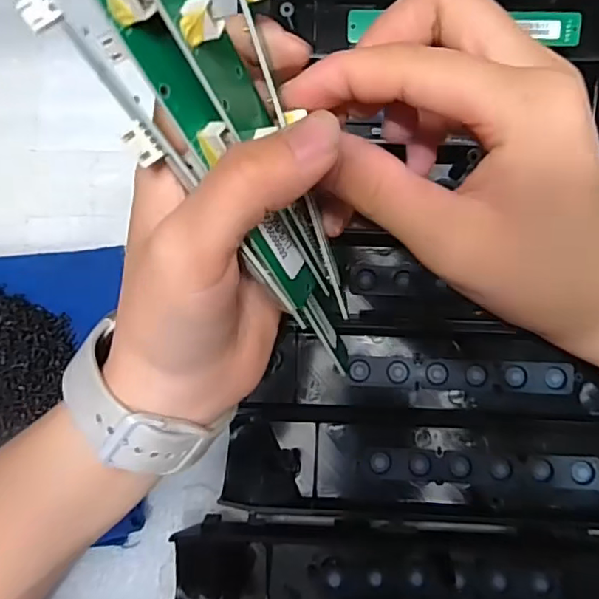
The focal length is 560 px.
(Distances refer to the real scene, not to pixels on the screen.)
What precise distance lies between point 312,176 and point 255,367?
0.083m

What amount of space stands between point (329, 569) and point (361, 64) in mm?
256

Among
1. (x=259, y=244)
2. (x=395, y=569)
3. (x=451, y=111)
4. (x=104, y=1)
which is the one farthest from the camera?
(x=395, y=569)

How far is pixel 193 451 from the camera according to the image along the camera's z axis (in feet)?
0.668

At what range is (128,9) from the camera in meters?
0.131

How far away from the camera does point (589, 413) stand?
1.002ft

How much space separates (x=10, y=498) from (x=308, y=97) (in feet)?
0.609

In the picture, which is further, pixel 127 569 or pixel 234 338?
pixel 127 569

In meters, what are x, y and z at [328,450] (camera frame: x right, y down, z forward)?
(0.017, 0.084, 0.316)

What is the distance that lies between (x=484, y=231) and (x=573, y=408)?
0.194 meters

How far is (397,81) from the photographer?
0.160 meters

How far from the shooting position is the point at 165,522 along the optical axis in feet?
1.063

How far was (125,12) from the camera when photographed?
0.432 feet

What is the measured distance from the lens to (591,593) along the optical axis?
29.2 centimetres

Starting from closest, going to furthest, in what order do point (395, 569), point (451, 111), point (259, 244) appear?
point (451, 111), point (259, 244), point (395, 569)

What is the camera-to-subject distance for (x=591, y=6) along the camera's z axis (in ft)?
1.046

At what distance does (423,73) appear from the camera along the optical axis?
0.156 m

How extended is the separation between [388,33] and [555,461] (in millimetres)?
242

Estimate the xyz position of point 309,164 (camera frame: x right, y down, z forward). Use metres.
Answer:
(0.003, -0.036, 0.150)

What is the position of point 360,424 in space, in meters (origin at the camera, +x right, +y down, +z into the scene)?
(0.035, 0.070, 0.316)

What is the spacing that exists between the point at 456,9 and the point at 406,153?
0.194 ft

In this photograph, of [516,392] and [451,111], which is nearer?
[451,111]

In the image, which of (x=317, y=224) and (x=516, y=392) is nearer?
(x=317, y=224)
